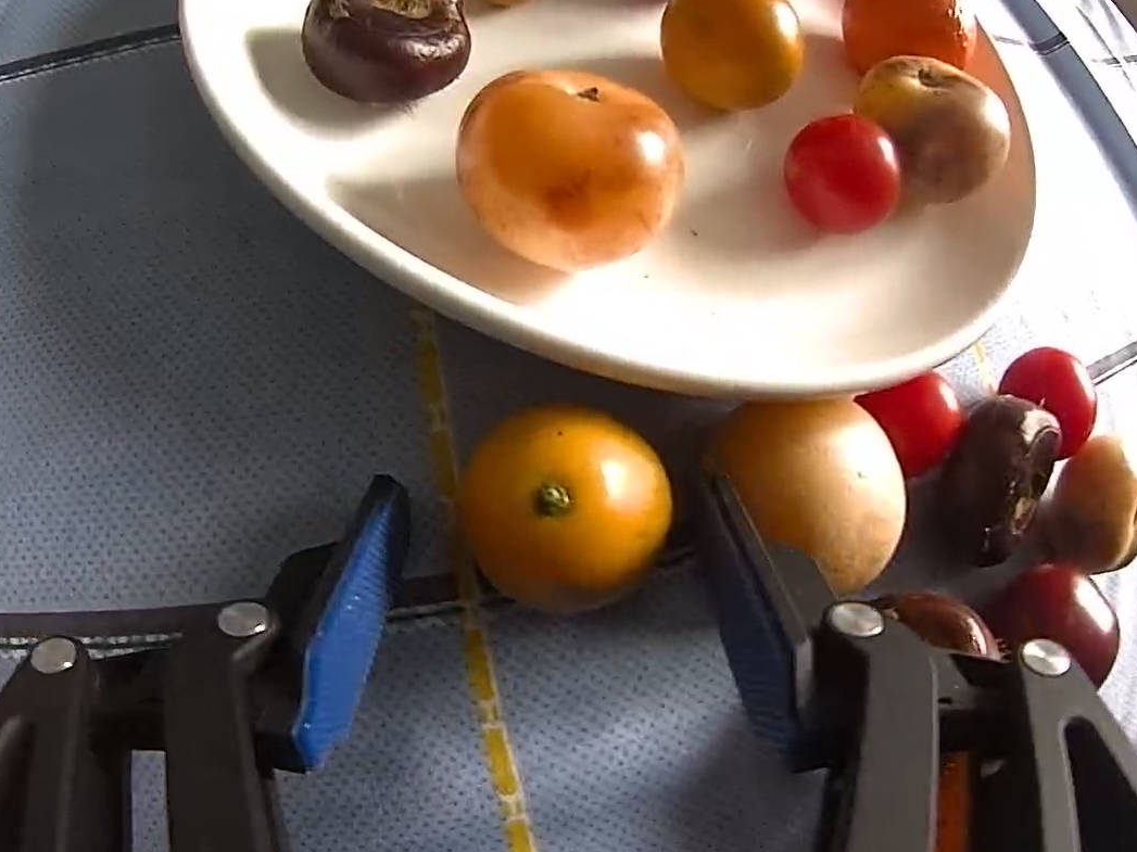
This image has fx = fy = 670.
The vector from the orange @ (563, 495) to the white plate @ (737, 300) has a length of 0.07 m.
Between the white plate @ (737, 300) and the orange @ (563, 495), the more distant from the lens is the white plate.
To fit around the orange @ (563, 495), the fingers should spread 0.03 m.
